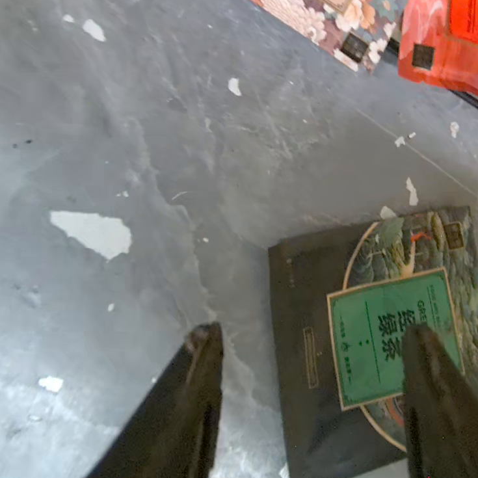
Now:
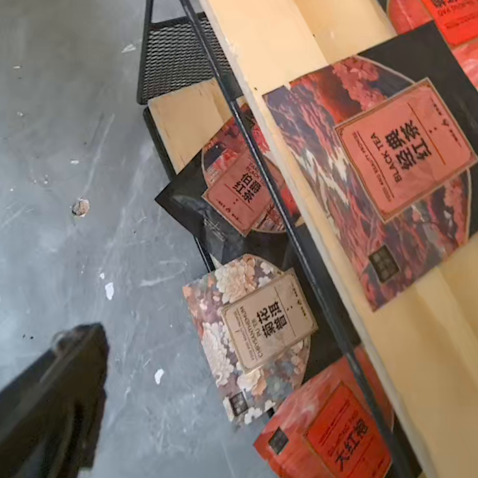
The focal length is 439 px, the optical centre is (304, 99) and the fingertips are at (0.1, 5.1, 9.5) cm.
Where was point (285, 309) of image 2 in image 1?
out of view
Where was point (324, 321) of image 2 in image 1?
out of view
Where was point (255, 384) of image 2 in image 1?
[361, 15]
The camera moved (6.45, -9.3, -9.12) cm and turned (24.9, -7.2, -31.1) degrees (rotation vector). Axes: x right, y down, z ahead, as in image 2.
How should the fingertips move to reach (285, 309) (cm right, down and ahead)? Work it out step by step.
Match in image 1: out of view, so can't triangulate
Estimated depth: about 27.7 cm
Right of the camera: about -1.2 cm
Down from the camera: about 12.3 cm
Offset = (right, down, depth) - fingertips = (-1.2, 12.3, 27.7) - (0.1, 5.1, 9.5) = (-1.3, 7.2, 18.2) cm
Between the fingers? no
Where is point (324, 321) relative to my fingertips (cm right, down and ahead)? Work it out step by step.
Match in image 1: out of view, so can't triangulate
Estimated depth: about 28.2 cm
Right of the camera: about 1.3 cm
Down from the camera: about 13.3 cm
Offset = (right, down, depth) - fingertips = (1.3, 13.3, 28.2) - (0.1, 5.1, 9.5) = (1.2, 8.2, 18.7) cm
Between the fingers? no
